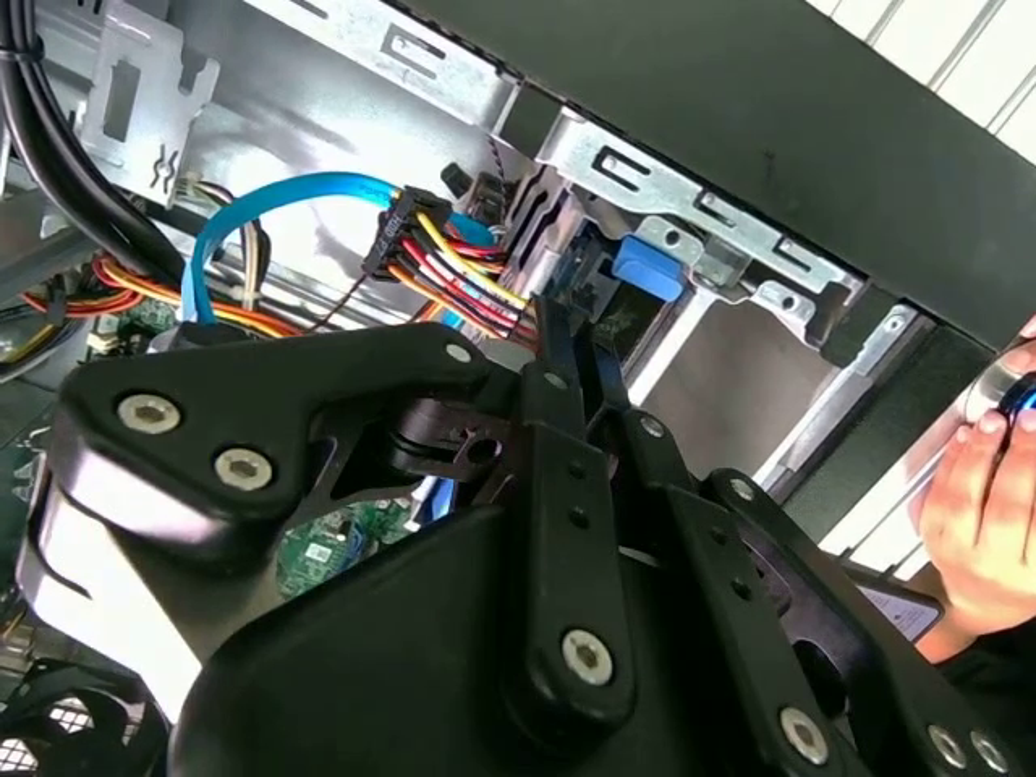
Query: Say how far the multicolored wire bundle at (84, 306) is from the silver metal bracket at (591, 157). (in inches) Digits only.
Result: 9.4
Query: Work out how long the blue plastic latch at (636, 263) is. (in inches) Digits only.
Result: 0.7
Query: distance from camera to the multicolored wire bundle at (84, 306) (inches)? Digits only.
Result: 10.5
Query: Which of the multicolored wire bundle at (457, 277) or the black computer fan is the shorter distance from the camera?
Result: multicolored wire bundle
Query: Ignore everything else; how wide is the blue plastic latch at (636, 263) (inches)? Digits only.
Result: 0.4
